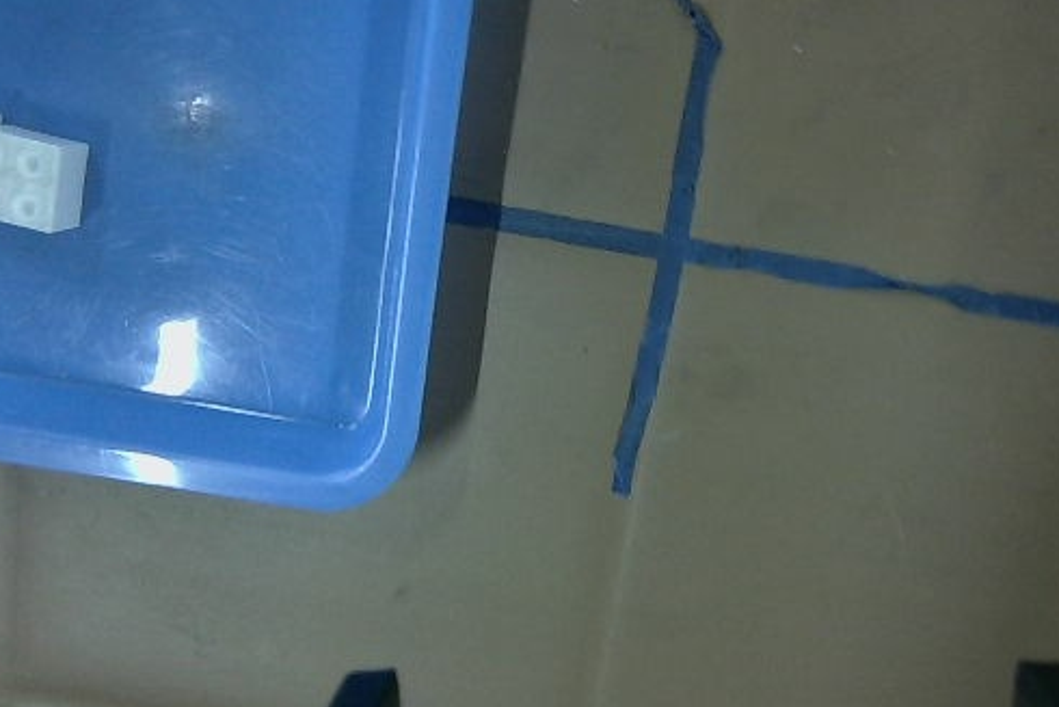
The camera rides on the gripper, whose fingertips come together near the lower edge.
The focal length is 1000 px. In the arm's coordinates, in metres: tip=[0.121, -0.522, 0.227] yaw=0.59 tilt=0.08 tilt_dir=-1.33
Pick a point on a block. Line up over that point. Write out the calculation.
Block: at (24, 174)
Spot straight below the gripper: (675, 378)
Error right in the image ≈ -0.231 m
Error up in the image ≈ 0.083 m
Image right, in the arm's axes = (cos(yaw), sin(yaw)) = (cos(0.59), sin(0.59)) = (0.831, 0.556)
Image up, in the arm's axes = (-sin(yaw), cos(yaw)) = (-0.556, 0.831)
Move = error right × image right + error up × image up = -0.231 × (0.831, 0.556) + 0.083 × (-0.556, 0.831) = (-0.238, -0.059) m
Target = tip + move = (0.121, -0.522) + (-0.238, -0.059) = (-0.117, -0.581) m
Distance to move = √((-0.238)² + (-0.059)²) = 0.245 m
Lined up already (within 0.02 m)? 0.245 ≥ 0.02, so no
